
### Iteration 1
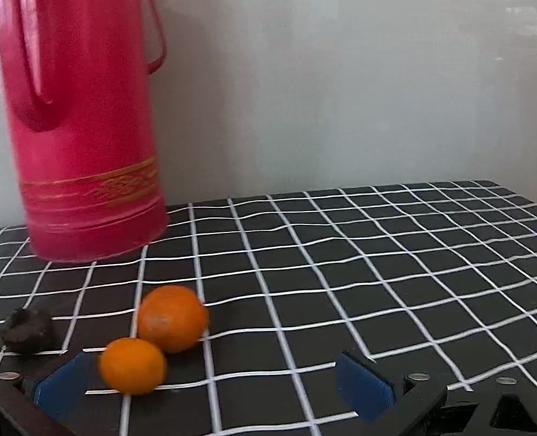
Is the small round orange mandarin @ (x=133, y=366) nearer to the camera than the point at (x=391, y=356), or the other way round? The small round orange mandarin @ (x=133, y=366).

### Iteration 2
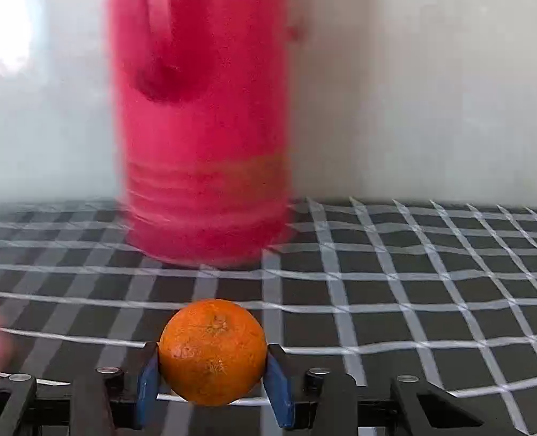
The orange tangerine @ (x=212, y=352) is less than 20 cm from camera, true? Yep.
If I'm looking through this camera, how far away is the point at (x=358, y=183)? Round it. ~43 cm.
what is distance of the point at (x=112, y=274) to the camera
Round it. ~28 cm.
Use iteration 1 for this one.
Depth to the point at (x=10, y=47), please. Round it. ~23 cm.
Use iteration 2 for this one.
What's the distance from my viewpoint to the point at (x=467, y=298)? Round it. ~26 cm.
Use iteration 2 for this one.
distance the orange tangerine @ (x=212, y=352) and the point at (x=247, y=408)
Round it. ~9 cm.
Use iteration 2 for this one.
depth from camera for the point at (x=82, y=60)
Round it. ~37 cm.
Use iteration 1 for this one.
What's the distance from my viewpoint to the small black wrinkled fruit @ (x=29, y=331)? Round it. ~21 cm.
